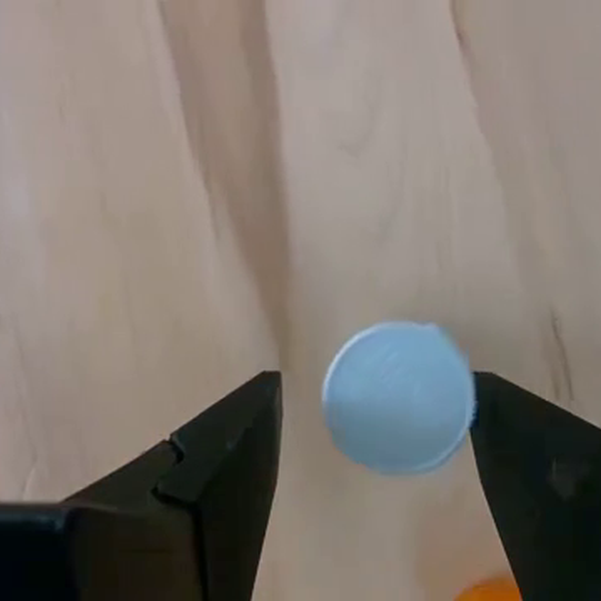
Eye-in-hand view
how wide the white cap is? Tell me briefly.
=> About 25 millimetres.
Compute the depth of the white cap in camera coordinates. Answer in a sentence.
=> It's roughly 90 millimetres from the lens.
